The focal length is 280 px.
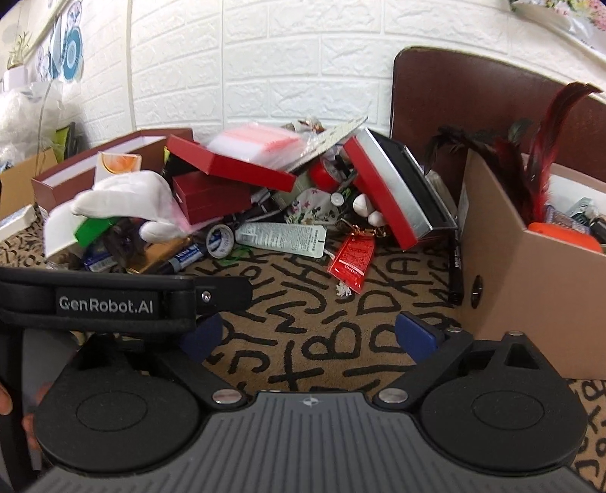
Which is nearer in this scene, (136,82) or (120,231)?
(120,231)

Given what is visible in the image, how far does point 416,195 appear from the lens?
25.7 centimetres

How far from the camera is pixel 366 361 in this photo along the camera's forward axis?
0.191 m

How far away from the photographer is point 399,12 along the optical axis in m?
0.291

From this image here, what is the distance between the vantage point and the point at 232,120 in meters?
0.490

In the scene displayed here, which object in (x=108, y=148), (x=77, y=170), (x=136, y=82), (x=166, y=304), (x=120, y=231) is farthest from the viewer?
(x=136, y=82)

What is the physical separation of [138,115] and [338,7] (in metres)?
0.552

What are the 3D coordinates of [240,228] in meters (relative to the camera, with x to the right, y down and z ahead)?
(-0.078, -0.020, 0.311)

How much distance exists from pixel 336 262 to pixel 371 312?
63 millimetres

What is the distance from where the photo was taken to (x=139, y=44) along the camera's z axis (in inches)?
18.47

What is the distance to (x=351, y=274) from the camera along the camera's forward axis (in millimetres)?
263

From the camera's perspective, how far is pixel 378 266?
283 millimetres

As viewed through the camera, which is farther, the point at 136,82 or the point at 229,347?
the point at 136,82

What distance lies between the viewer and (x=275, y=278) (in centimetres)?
26.9

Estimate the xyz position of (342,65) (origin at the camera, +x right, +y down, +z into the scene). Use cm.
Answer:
(4.9, -27.8, 37.0)

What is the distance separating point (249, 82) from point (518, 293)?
50.2 centimetres

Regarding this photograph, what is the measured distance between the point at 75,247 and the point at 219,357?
23.0 cm

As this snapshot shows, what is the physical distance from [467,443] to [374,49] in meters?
0.451

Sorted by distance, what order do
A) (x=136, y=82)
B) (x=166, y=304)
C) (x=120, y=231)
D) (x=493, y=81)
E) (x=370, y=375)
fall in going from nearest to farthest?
(x=166, y=304)
(x=370, y=375)
(x=120, y=231)
(x=493, y=81)
(x=136, y=82)

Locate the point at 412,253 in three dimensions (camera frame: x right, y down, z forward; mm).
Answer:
(114, 7, 301)

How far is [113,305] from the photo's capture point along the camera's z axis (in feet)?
0.249

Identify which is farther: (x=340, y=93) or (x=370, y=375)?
(x=340, y=93)

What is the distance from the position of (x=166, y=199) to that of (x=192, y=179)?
1.41 inches
